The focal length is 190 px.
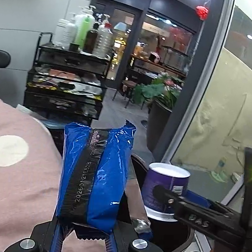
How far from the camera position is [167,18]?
4.176m

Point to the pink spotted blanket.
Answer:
(9, 187)

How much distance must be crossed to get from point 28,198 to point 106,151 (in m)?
0.145

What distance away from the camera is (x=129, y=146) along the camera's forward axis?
0.124 m

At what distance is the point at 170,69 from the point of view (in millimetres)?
4354

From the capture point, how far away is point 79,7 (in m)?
1.118

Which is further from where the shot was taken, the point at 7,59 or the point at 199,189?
the point at 199,189

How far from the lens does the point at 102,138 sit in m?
0.122

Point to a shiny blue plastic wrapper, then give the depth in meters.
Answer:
[96, 175], 0.099 meters

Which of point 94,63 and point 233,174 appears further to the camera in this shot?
point 233,174

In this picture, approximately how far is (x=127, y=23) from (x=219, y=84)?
3.283 meters

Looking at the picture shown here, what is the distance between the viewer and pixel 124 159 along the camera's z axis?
11.1 centimetres

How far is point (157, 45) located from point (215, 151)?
3.318 metres

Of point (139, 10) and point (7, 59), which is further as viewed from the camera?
point (139, 10)

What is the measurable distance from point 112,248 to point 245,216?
0.150 m

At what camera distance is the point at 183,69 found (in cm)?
464.5

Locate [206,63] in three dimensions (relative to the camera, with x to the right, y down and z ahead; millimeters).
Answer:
(699, -548, 1477)

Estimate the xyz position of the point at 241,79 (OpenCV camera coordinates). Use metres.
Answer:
(1.144, -0.490, 1.605)

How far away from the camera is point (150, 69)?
432.7 cm
